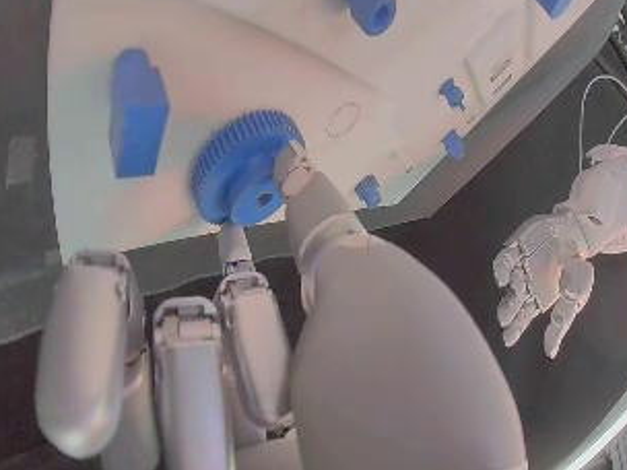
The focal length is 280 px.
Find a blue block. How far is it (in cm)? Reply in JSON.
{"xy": [139, 110], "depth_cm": 5.6}
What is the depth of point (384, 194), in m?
0.337
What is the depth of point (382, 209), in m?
0.395
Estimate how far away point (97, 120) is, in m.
0.072
